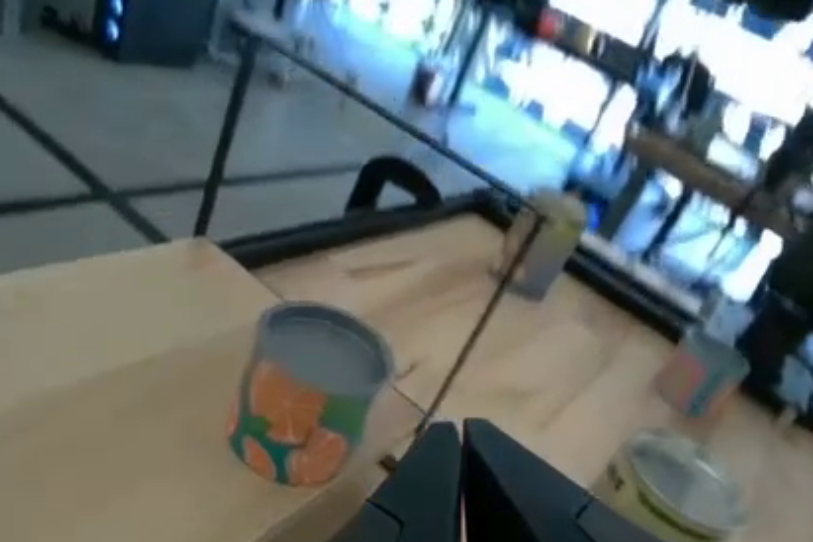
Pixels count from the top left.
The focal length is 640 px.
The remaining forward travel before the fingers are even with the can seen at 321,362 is 164 mm.
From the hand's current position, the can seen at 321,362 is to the left.
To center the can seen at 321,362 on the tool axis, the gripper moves 45 mm left and 51 mm down.
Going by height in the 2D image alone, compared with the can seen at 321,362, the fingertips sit lower.
